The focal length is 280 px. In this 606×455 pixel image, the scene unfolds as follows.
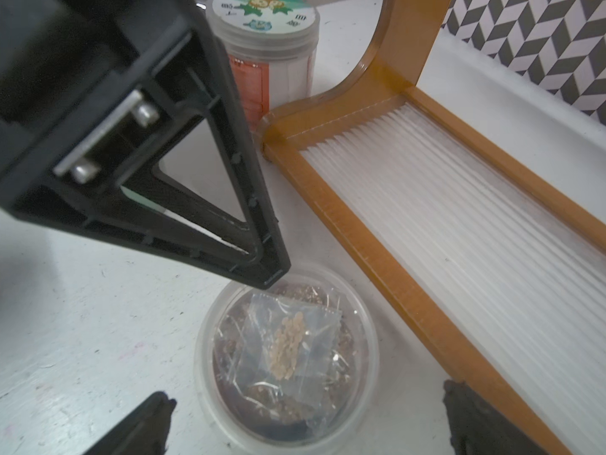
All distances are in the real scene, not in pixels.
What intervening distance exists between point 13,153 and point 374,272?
0.167 m

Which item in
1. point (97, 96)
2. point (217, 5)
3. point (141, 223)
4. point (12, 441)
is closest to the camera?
point (97, 96)

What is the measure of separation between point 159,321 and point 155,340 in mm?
10

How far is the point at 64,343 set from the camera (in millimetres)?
147

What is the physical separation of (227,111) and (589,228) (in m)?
0.304

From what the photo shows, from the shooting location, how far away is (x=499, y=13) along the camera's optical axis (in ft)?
1.403

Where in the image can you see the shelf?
(370, 253)

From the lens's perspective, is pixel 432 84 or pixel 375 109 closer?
pixel 375 109

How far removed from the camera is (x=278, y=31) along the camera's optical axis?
0.200m

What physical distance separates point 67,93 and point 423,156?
11.15 inches

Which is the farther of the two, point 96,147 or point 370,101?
point 370,101

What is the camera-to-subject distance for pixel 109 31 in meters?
0.064

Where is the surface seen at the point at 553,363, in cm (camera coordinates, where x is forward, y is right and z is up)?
(18.5, 15.6, -7.9)

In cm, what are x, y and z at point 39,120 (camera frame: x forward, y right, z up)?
(6.3, -6.1, 2.3)

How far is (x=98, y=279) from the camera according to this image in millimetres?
169

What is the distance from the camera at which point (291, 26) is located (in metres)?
0.205

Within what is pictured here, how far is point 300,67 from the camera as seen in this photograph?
0.720 feet

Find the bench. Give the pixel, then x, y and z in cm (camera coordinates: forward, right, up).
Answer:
(63,344), at (14.6, -13.3, -6.0)

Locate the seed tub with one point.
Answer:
[286, 356]

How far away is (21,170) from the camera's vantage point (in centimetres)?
6.4
